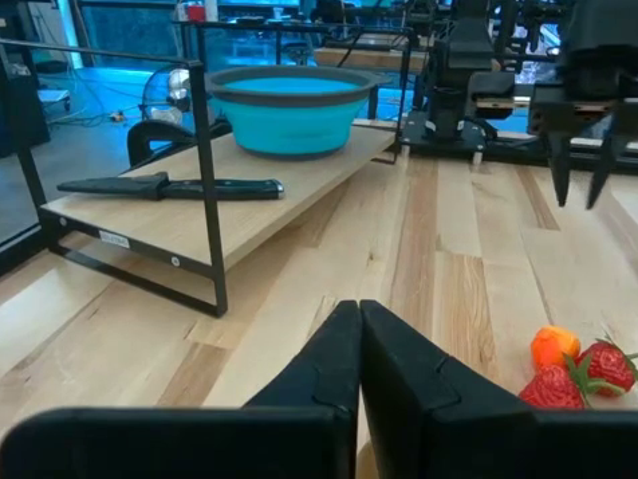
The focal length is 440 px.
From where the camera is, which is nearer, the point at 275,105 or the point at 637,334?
the point at 637,334

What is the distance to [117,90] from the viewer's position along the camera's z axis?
12.102 ft

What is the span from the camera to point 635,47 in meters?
0.278

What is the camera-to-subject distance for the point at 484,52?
575 mm

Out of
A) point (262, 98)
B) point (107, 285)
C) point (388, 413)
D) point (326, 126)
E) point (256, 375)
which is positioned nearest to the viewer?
point (388, 413)

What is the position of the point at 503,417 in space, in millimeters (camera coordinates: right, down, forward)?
(17, 16, 39)

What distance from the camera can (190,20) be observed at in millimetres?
3560

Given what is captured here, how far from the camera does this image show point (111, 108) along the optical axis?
12.284ft

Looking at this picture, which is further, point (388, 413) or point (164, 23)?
point (164, 23)

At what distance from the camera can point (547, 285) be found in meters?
0.375

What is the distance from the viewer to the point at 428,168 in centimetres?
62.9

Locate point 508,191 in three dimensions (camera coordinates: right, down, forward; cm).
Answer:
(24.6, -6.3, 55.8)

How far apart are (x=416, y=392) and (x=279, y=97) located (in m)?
0.408

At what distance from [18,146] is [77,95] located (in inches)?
158.33

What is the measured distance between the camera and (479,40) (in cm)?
57.5

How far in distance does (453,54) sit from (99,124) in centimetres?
374.7

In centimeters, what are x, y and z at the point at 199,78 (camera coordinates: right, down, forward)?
(-6.8, -9.2, 24.8)

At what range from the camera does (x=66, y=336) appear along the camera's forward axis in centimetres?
30.9

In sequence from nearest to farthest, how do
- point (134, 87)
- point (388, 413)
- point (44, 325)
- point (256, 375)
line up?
point (388, 413), point (256, 375), point (44, 325), point (134, 87)

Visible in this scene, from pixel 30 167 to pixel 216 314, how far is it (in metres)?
0.226

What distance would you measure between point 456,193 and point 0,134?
3.542 meters

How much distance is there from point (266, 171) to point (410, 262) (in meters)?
0.182

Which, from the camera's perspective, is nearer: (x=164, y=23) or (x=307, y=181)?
(x=307, y=181)
